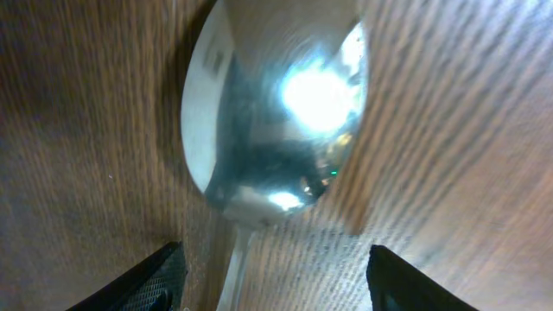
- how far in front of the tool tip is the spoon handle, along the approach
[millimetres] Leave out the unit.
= 8
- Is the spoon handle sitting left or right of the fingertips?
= left
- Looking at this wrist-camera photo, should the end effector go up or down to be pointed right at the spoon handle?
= down
